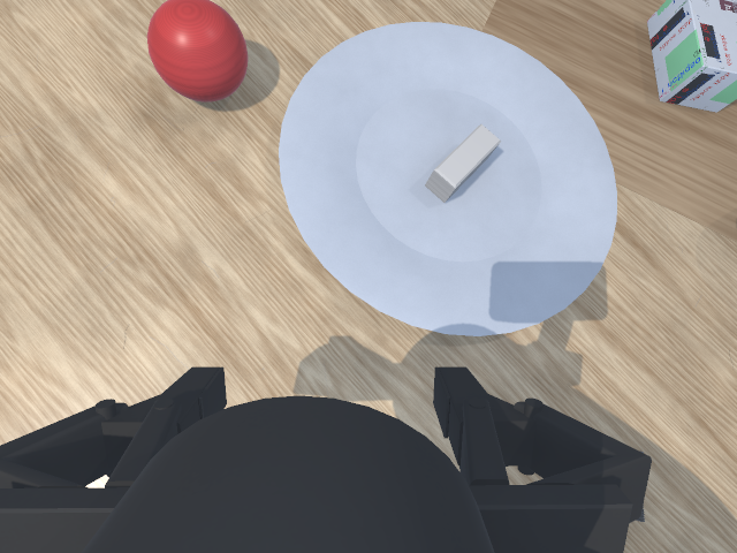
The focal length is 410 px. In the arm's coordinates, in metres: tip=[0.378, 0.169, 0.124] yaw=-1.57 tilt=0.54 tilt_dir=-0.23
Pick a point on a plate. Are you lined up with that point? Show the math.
Plate: pixel (493, 224)
Going straight down, the gripper lands at: (318, 389)
Offset right in the image ≈ 0.114 m
Offset up in the image ≈ 0.109 m
Image right, in the arm's axes = (cos(yaw), sin(yaw)) = (cos(-1.57), sin(-1.57)) = (0.001, -1.000)
Image up, in the arm's axes = (-sin(yaw), cos(yaw)) = (1.000, 0.001)
Move = offset right * image right + offset up * image up = 0.114 * (0.001, -1.000) + 0.109 * (1.000, 0.001) = (0.109, -0.114) m
Target = tip + move = (0.378, 0.169) + (0.109, -0.114) = (0.487, 0.055) m
Length of the move = sqrt(0.109^2 + (-0.114)^2) = 0.158 m
Lined up (within 0.02 m)? 0.158 >= 0.02, so no
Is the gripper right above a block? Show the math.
Block: pixel (462, 163)
Going straight down, the gripper lands at: (318, 389)
Offset right in the image ≈ 0.084 m
Offset up in the image ≈ 0.139 m
Image right, in the arm's axes = (cos(yaw), sin(yaw)) = (cos(-1.57), sin(-1.57)) = (0.001, -1.000)
Image up, in the arm's axes = (-sin(yaw), cos(yaw)) = (1.000, 0.001)
Move = offset right * image right + offset up * image up = 0.084 * (0.001, -1.000) + 0.139 * (1.000, 0.001) = (0.139, -0.084) m
Target = tip + move = (0.378, 0.169) + (0.139, -0.084) = (0.517, 0.085) m
Length of the move = sqrt(0.139^2 + (-0.084)^2) = 0.162 m
Lined up (within 0.02 m)? 0.162 >= 0.02, so no
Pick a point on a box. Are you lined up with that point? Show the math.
Box: pixel (696, 52)
Going straight down, the gripper lands at: (318, 389)
Offset right in the image ≈ 0.275 m
Offset up in the image ≈ 0.248 m
Image right, in the arm's axes = (cos(yaw), sin(yaw)) = (cos(-1.57), sin(-1.57)) = (0.001, -1.000)
Image up, in the arm's axes = (-sin(yaw), cos(yaw)) = (1.000, 0.001)
Move = offset right * image right + offset up * image up = 0.275 * (0.001, -1.000) + 0.248 * (1.000, 0.001) = (0.248, -0.275) m
Target = tip + move = (0.378, 0.169) + (0.248, -0.275) = (0.626, -0.106) m
Length of the move = sqrt(0.248^2 + (-0.275)^2) = 0.370 m
Lined up (within 0.02 m)? 0.370 >= 0.02, so no
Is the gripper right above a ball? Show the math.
Ball: pixel (197, 48)
Going straight down, the gripper lands at: (318, 389)
Offset right in the image ≈ -0.075 m
Offset up in the image ≈ 0.181 m
Image right, in the arm's axes = (cos(yaw), sin(yaw)) = (cos(-1.57), sin(-1.57)) = (0.001, -1.000)
Image up, in the arm's axes = (-sin(yaw), cos(yaw)) = (1.000, 0.001)
Move = offset right * image right + offset up * image up = -0.075 * (0.001, -1.000) + 0.181 * (1.000, 0.001) = (0.181, 0.075) m
Target = tip + move = (0.378, 0.169) + (0.181, 0.075) = (0.559, 0.244) m
Length of the move = sqrt(0.181^2 + 0.075^2) = 0.196 m
Lined up (within 0.02 m)? 0.196 >= 0.02, so no
